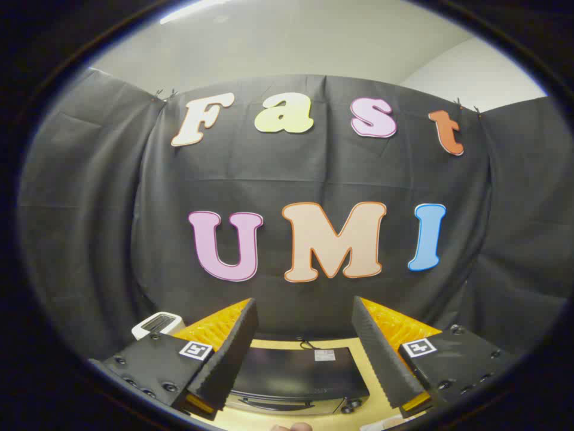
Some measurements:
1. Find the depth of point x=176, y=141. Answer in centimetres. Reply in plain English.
Seen from the camera, point x=176, y=141 lies at a depth of 75.2 cm.
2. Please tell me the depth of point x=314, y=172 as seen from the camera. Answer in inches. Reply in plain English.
Relative to the camera, point x=314, y=172 sits at a depth of 26.0 in.
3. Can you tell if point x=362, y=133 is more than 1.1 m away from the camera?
No
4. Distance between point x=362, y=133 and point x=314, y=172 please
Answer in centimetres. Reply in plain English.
Measured point to point, point x=362, y=133 and point x=314, y=172 are 27.5 cm apart.
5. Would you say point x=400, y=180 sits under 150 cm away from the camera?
Yes
